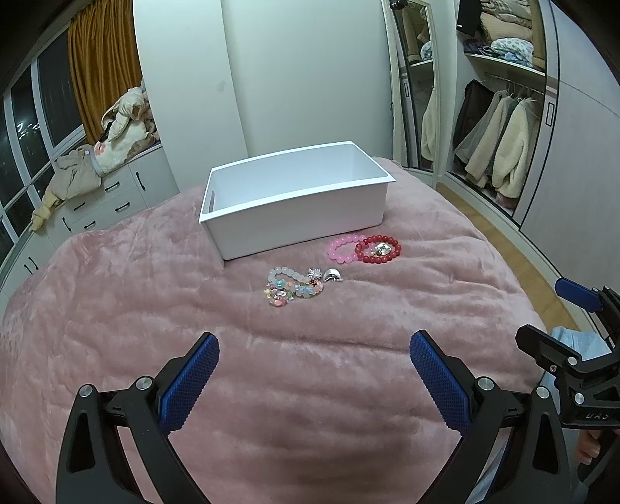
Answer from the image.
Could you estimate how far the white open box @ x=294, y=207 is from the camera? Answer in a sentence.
Relative to the camera, the white open box @ x=294, y=207 sits at a depth of 32.6 cm.
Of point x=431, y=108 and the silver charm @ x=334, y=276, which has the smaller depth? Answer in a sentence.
Comparing point x=431, y=108 and the silver charm @ x=334, y=276, the smaller distance from the camera belongs to the silver charm @ x=334, y=276.
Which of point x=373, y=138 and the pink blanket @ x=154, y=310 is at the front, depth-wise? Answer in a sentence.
Depth-wise, of point x=373, y=138 and the pink blanket @ x=154, y=310, the nearer is the pink blanket @ x=154, y=310.
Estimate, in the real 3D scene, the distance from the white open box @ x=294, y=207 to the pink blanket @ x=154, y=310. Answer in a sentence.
From the white open box @ x=294, y=207 to the pink blanket @ x=154, y=310 it is 27.4 cm.
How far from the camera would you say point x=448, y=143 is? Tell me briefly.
In camera coordinates, point x=448, y=143 has a depth of 135.2 cm.
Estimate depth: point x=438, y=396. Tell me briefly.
The camera depth at point x=438, y=396 is 7.4 cm.
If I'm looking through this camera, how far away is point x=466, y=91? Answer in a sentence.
Seen from the camera, point x=466, y=91 lies at a depth of 104.6 cm.
